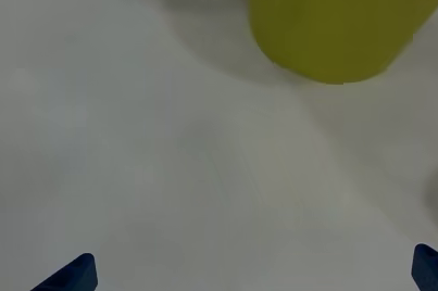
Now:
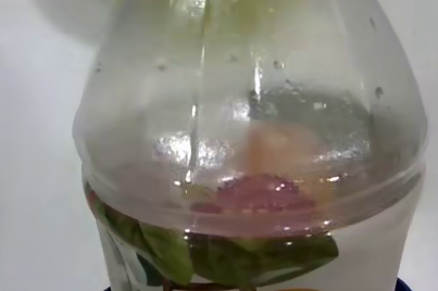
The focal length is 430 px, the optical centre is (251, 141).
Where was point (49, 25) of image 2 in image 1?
[177, 40]
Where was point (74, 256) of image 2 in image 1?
[185, 254]
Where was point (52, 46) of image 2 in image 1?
[178, 58]
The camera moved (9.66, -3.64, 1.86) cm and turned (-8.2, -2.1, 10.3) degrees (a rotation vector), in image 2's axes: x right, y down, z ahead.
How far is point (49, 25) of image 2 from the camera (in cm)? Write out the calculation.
Match in image 1: (177, 40)
Lens distortion: small
Corrected for the turn = (177, 40) rotated by (8.2, 2.1, -10.3) degrees = (167, -12)
Shift in x = 167 - 49 = 118 px
Pixels from centre = 167 - 251 = -84 px
Depth = (focal length * move right - pixels from centre * move ahead) / shift = (430 * 9.66 - (-84) * 1.86) / 118 = (4153.8 - (-156.24)) / 118 = 4310.04 / 118 = 36.5 cm
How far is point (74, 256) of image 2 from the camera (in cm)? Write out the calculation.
Match in image 1: (185, 254)
Lens distortion: small
Corrected for the turn = (185, 254) rotated by (8.2, 2.1, -10.3) degrees = (218, 198)
Shift in x = 218 - 74 = 144 px
Pixels from centre = 218 - 251 = -33 px
Depth = (focal length * move right - pixels from centre * move ahead) / shift = (430 * 9.66 - (-33) * 1.86) / 144 = (4153.8 - (-61.38)) / 144 = 4215.18 / 144 = 29.3 cm
